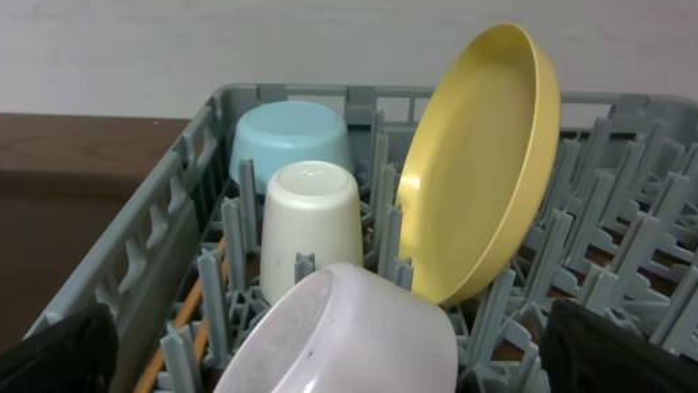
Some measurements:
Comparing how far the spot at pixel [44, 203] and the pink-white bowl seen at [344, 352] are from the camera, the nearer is the pink-white bowl seen at [344, 352].
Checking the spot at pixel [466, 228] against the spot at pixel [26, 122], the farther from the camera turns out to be the spot at pixel [26, 122].
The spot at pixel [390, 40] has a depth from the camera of 55.7cm.
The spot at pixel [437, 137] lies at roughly 35.7cm from the camera.
